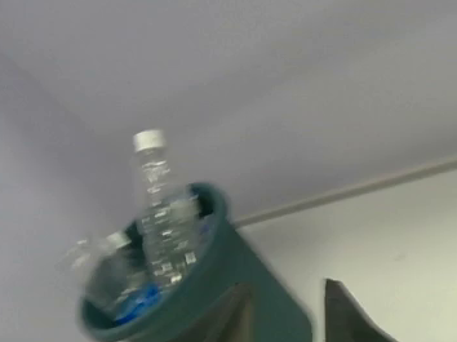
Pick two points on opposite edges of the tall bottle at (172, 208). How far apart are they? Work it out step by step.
Real size ~ 6.4 cm
Edges: (140, 211), (197, 207)
Apparent size = sqrt((197 - 140)**2 + (211 - 207)**2) = 57 px
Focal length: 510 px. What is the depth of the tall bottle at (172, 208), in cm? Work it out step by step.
Distance = focal length * real size / apparent size = 510 * 6.4 / 57 = 57.3 cm
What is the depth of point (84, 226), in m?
0.908
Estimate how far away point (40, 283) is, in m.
0.832
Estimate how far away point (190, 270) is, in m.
0.519
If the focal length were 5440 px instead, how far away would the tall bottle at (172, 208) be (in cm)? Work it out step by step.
Distance = focal length * real size / apparent size = 5440 * 6.4 / 57 = 610.8 cm
